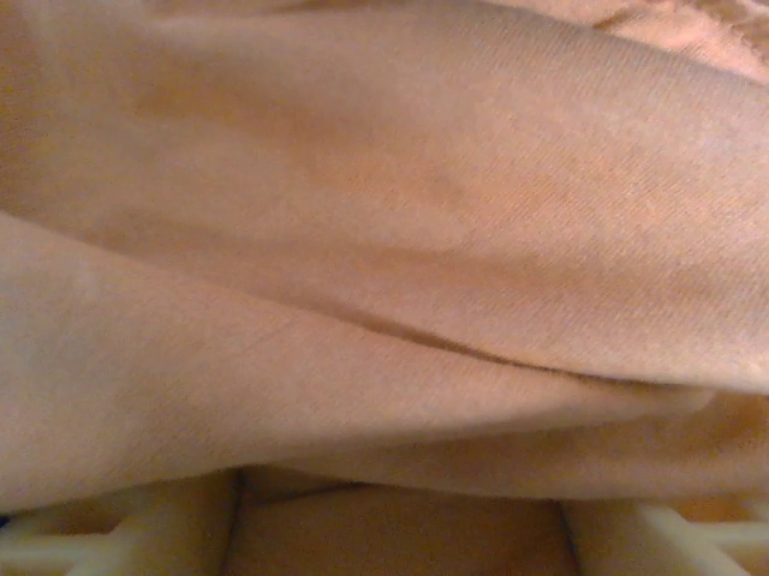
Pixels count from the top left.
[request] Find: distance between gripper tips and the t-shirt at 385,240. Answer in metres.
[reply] 0.046
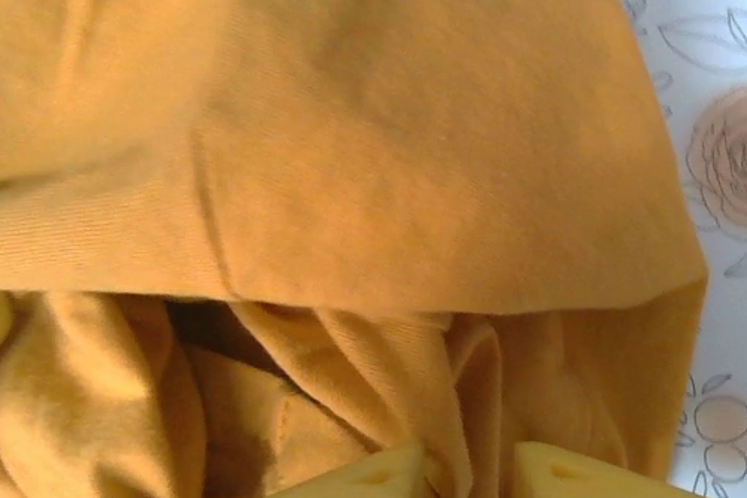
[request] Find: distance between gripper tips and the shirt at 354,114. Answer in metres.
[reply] 0.064
